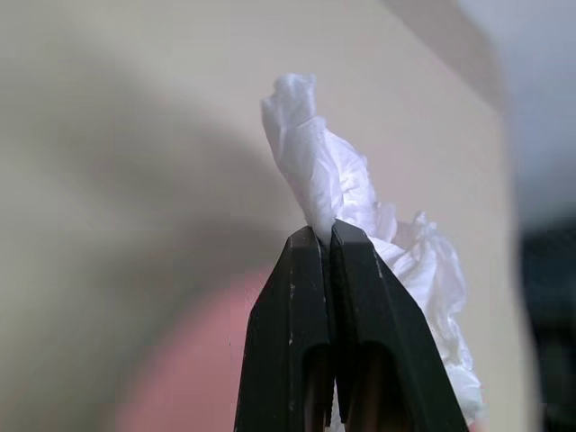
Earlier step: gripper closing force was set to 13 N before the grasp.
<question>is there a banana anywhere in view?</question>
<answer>No, there's no banana in view.</answer>
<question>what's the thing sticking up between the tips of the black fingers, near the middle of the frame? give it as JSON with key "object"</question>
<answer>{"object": "crumpled white tissue"}</answer>
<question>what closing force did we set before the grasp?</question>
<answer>The closing force was set to 13 N.</answer>
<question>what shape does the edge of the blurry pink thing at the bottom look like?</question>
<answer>rounded, like a curved arc</answer>
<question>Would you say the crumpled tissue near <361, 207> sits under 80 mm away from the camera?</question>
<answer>No</answer>
